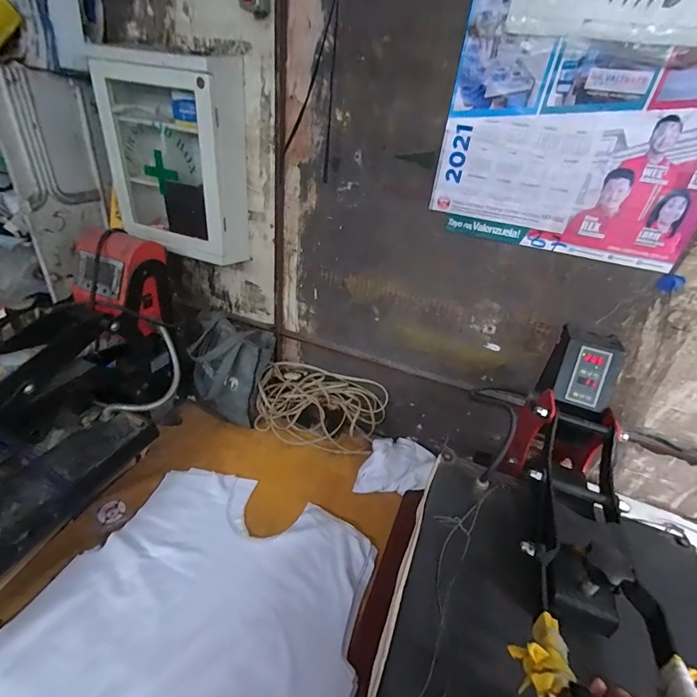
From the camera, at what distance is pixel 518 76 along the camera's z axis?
2.079 feet

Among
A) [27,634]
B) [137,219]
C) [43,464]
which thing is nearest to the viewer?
[27,634]

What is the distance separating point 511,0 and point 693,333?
26.83 inches

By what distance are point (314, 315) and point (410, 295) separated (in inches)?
11.03

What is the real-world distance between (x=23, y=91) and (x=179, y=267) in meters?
0.473

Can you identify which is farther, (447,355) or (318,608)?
(447,355)

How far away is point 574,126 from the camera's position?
0.643m

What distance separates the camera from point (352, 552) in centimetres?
78.2

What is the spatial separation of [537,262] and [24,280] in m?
1.412

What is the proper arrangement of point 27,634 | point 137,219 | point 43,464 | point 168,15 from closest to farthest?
point 27,634
point 43,464
point 168,15
point 137,219

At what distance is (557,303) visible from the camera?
31.07 inches

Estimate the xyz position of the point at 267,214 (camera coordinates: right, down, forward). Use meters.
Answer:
(-0.203, -0.335, 0.925)

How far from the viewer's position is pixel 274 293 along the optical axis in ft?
3.381

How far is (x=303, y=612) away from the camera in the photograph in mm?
678

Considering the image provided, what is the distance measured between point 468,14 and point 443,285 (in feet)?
1.566

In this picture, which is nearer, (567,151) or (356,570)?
(567,151)

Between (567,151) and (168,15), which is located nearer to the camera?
(567,151)

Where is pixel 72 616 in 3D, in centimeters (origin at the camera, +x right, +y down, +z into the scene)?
(-47.2, 45.8, 63.2)

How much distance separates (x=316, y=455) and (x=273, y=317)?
0.409 metres

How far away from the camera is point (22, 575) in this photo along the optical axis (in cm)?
66.5

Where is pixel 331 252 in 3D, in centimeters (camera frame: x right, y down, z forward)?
(-4.3, -23.8, 91.6)

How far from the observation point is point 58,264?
1.015m

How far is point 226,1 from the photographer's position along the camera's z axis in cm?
73.2
